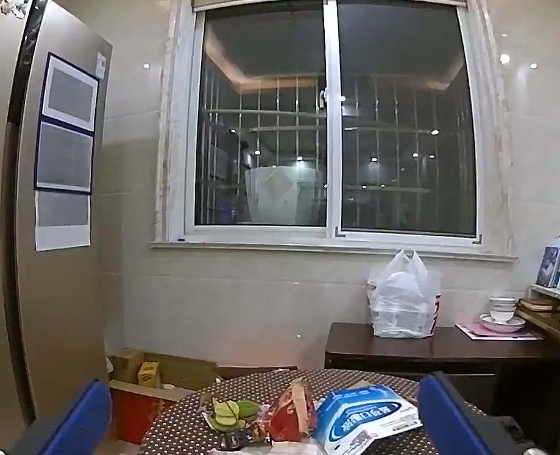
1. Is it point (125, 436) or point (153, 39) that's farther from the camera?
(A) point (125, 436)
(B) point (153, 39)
(B) point (153, 39)
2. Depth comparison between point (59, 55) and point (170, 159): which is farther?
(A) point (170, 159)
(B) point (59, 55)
(A) point (170, 159)
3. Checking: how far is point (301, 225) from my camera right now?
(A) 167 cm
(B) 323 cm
(A) 167 cm
